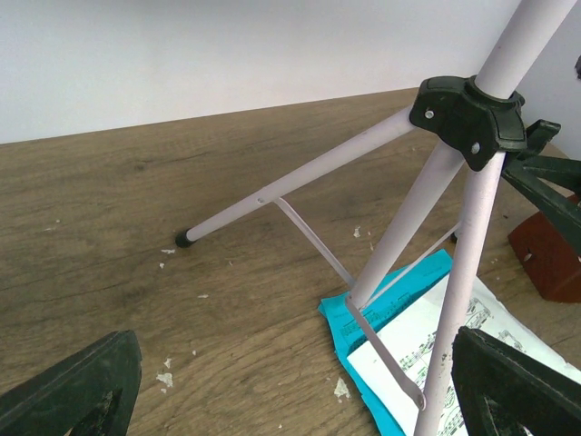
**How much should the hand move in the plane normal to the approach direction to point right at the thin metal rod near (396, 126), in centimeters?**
right: 5.7, then up: 3.5

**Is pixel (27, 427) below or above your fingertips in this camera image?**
below

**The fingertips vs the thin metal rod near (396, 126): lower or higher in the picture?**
lower

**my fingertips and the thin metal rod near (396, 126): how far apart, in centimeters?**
14.9

